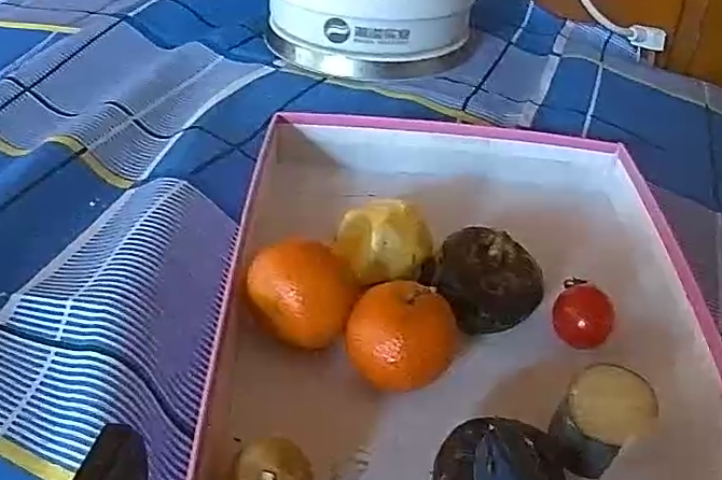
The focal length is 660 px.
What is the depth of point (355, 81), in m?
0.43
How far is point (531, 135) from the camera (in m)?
0.33
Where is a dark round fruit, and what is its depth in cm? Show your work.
Position in the image: (489, 281)
Endpoints: (458, 230), (516, 324)
Size in the image = sqrt((516 - 458)^2 + (324 - 230)^2) = 110 px
Real size: about 4.5 cm
Distance from the camera = focal length * real size / size in the image = 660 * 4.5 / 110 = 27.0 cm
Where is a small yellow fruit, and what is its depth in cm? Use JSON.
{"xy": [382, 242], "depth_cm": 25.8}
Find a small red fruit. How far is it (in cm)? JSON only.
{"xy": [580, 310], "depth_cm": 24.4}
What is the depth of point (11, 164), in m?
0.33
